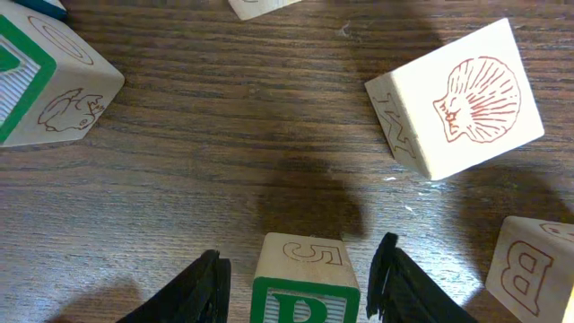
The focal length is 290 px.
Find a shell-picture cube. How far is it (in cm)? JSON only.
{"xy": [457, 100], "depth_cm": 7.2}
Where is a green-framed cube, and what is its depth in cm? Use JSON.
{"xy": [45, 82], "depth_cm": 7.8}
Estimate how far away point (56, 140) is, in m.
0.098
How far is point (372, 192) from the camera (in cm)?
10.9
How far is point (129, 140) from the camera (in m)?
0.110
